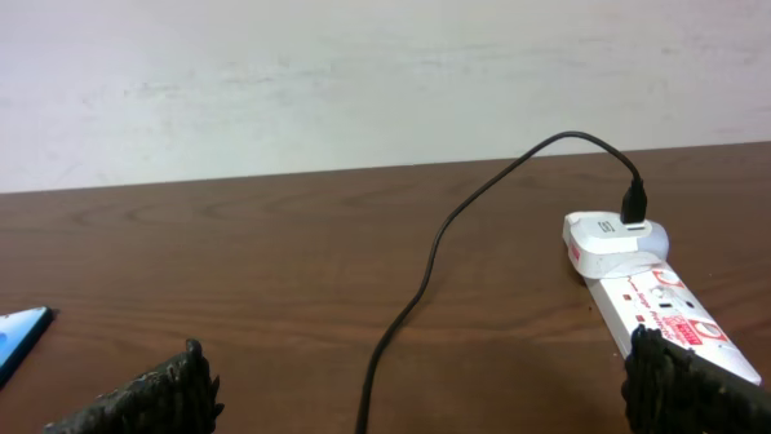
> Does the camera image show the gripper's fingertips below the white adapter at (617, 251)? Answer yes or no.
Yes.
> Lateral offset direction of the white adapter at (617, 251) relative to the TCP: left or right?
Confirmed: right.
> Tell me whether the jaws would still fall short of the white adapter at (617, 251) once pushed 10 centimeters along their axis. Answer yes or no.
Yes
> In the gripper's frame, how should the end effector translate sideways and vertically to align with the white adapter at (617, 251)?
Move 15.6 centimeters to the right and 7.4 centimeters down.
